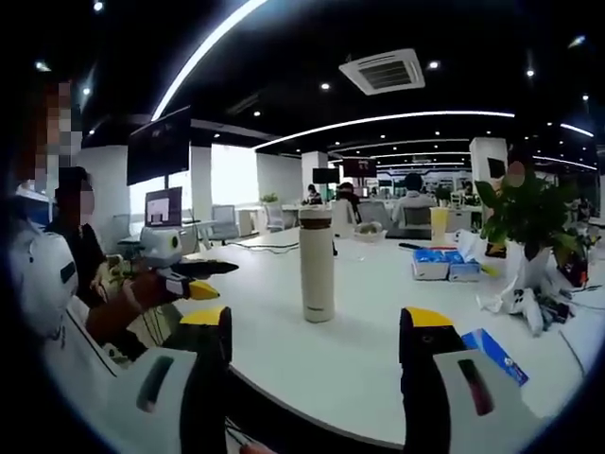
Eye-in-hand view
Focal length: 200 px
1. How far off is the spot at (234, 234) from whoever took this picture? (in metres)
3.330
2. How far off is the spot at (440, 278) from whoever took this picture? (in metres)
0.473
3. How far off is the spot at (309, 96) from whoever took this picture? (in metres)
3.309
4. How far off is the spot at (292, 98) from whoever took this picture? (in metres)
3.399
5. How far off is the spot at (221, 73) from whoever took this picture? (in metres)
2.234
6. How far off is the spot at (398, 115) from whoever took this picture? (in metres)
3.533
